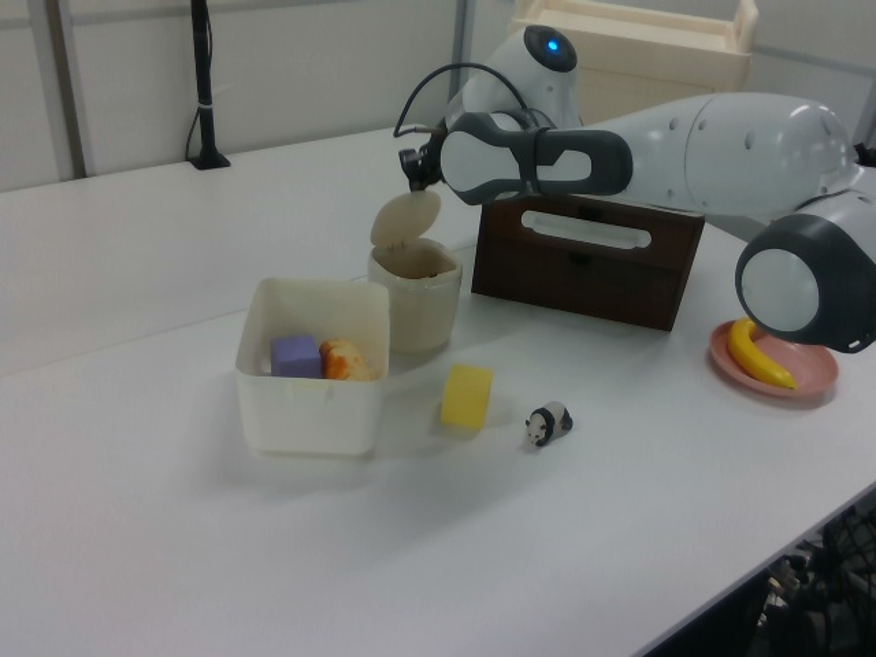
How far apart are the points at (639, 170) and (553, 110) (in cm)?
19.8
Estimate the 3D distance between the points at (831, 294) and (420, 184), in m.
0.69
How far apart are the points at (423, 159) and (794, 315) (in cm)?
61.0
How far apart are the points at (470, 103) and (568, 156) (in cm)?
24.7
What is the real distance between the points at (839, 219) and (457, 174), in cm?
40.3
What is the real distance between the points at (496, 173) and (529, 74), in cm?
13.1
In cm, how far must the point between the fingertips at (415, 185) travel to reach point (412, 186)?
1.8
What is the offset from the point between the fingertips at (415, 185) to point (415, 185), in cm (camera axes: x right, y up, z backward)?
0.1, -0.3, 1.9
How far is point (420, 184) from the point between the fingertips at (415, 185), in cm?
3.2
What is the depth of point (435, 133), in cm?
109.6
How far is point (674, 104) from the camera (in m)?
0.77
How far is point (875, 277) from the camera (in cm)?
61.5
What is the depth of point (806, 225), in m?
0.64
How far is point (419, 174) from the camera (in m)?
1.18
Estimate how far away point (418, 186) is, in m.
1.21
